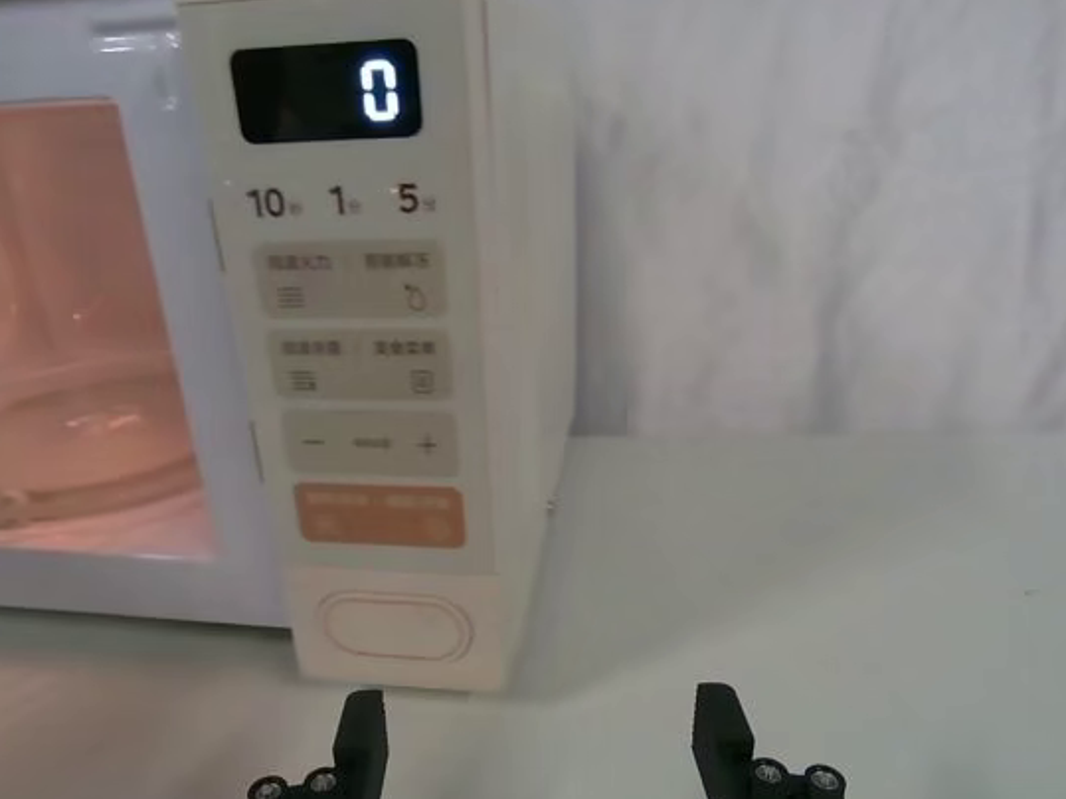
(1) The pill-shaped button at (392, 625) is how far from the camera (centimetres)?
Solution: 28.0 centimetres
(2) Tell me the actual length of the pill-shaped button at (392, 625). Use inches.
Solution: 2.2 inches
